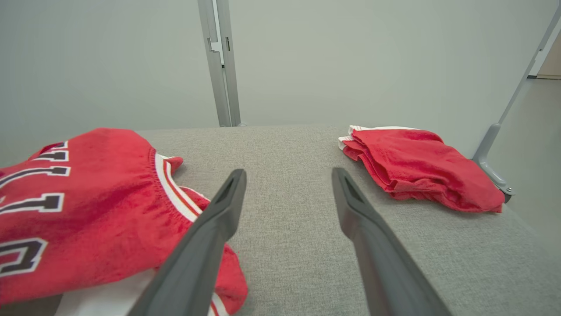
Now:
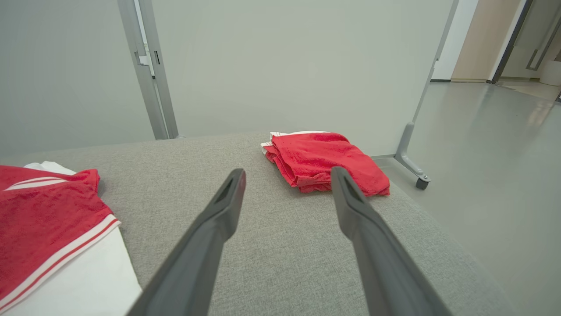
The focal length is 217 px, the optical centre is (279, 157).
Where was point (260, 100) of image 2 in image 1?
[325, 91]
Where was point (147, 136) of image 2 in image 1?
[212, 122]
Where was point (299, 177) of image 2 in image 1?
[397, 181]
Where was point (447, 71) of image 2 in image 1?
[538, 66]
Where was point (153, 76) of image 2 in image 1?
[223, 65]
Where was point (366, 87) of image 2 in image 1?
[448, 79]
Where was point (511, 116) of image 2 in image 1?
out of view
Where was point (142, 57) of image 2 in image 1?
[213, 43]
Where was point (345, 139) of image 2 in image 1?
[439, 139]
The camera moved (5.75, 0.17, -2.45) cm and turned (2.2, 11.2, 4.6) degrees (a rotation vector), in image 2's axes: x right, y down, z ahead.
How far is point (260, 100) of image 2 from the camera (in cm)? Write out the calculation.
In image 1: (325, 91)
Lens distortion: small
With the camera's turn undone = (325, 91) rotated by (-2.2, -11.2, -4.6) degrees = (277, 100)
Disparity in x = 277 − 260 = 17 px
Pixels from centre = 277 − 279 = -2 px
Depth = (focal length × move right − pixels from centre × move ahead) ÷ disparity = (217 × 5.75 − (-2) × (-2.45)) ÷ 17 = (1247.75 − 4.9) ÷ 17 = 1242.85 ÷ 17 = 73.1 cm
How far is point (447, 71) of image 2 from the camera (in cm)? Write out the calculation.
In image 1: (538, 66)
Lens distortion: too large to triangulate
Depth by eye ≈ 305.3 cm
